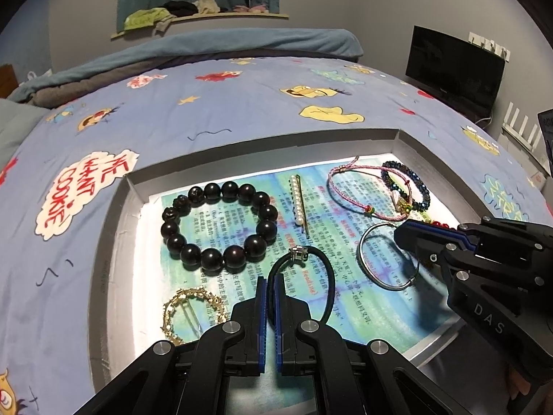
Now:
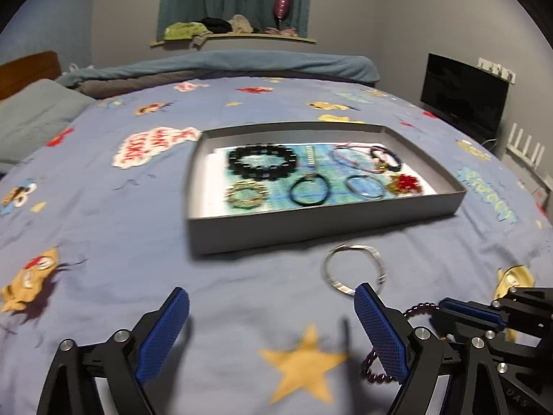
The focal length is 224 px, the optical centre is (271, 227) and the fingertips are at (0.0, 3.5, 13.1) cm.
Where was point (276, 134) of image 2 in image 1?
[241, 160]
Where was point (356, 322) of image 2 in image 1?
out of view
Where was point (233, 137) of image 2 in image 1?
[173, 175]
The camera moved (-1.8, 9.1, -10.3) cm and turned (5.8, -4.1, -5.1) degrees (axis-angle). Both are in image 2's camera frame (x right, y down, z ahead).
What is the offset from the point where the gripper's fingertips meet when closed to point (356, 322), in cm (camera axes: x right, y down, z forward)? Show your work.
Match in image 1: out of view, so can't triangulate
Depth by eye ~ 12.7 cm
Right of the camera ~ 5.4 cm
Down from the camera ~ 6.0 cm
From the fingertips = (right, down, depth) - fingertips = (5.4, 6.0, 12.7) - (0.0, 3.5, 13.1) = (5.4, 2.5, -0.4) cm
If I closed now, would that point be between the fingertips? no
